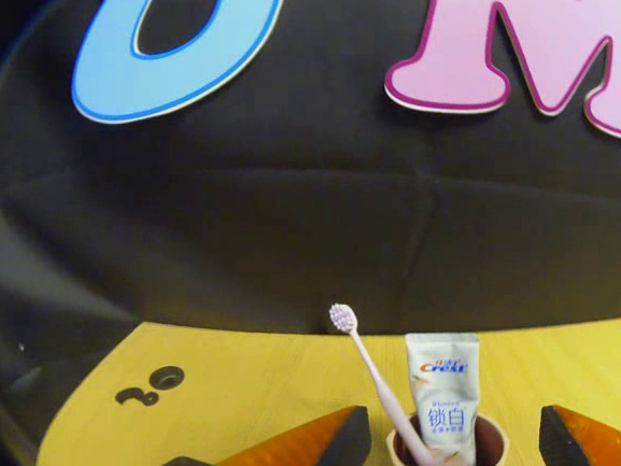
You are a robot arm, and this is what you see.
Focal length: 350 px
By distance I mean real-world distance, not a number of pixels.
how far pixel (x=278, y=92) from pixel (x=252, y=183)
10.0 cm
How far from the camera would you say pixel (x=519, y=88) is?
25.1 cm
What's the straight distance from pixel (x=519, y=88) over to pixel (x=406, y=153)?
12.9 cm
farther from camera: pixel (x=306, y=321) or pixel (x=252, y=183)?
Pixel (x=306, y=321)
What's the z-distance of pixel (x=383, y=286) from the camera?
36.4 cm
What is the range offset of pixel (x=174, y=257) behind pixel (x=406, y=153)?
9.6 cm
